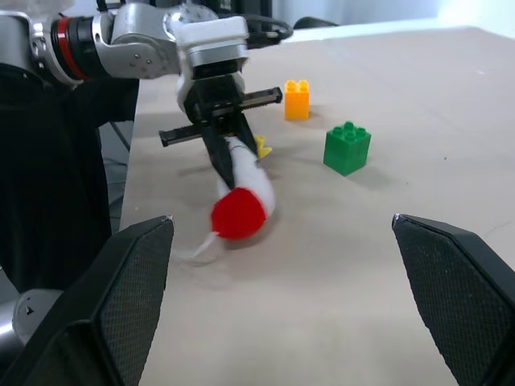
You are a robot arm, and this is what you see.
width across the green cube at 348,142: 4.1 cm
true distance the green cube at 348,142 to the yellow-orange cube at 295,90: 13.0 cm
